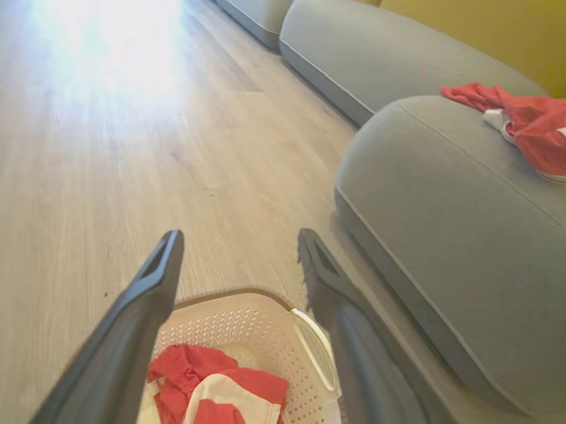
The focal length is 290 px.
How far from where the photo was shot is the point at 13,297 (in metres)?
0.44

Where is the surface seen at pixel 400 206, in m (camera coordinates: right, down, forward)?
(0.220, -0.010, 0.572)

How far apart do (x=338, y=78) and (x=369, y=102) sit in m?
0.22

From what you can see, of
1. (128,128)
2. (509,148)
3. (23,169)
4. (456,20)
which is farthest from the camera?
(456,20)

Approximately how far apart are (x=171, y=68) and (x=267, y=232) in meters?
1.01

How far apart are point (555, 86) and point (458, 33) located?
0.49m

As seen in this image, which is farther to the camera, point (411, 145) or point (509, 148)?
point (411, 145)

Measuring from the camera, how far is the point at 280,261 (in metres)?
0.67

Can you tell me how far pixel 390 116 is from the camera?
589 mm

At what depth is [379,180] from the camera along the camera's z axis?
60.3 cm

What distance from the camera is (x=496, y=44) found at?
4.291 ft

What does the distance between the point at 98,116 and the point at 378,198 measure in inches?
34.51

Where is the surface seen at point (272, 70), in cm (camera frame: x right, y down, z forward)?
(-6.1, -77.1, 153.3)

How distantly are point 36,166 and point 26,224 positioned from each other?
0.20 meters

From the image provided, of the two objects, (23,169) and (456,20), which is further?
(456,20)

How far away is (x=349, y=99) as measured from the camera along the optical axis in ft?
4.07

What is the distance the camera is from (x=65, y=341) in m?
0.43

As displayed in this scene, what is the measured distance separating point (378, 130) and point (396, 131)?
0.146 ft

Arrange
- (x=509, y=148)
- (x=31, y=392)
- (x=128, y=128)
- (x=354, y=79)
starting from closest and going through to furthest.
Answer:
(x=31, y=392)
(x=509, y=148)
(x=128, y=128)
(x=354, y=79)

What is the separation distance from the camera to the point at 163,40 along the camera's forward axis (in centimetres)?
148.1

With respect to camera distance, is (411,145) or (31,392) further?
(411,145)

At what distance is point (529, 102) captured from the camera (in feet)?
1.50

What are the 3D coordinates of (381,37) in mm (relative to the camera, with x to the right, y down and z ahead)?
(366, -655, 1092)
